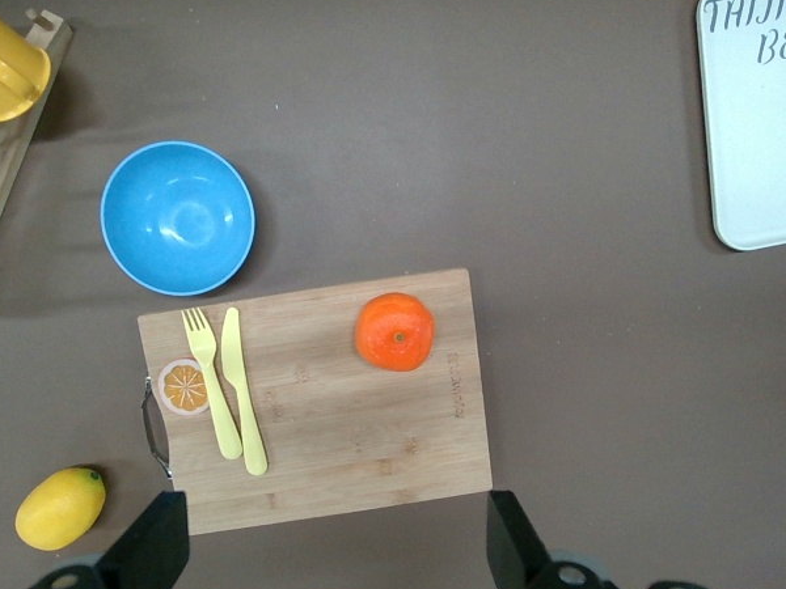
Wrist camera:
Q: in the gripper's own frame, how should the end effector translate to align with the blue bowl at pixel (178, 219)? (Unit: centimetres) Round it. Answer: 17 cm left and 12 cm up.
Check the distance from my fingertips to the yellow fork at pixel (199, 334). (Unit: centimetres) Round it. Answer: 37 cm.
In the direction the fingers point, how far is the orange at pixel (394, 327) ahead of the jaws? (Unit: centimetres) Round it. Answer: 29 cm.
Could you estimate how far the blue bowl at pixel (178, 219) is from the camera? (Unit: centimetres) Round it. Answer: 48 cm.
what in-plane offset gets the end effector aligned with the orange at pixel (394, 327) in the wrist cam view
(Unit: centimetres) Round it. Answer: 3 cm right and 2 cm up.
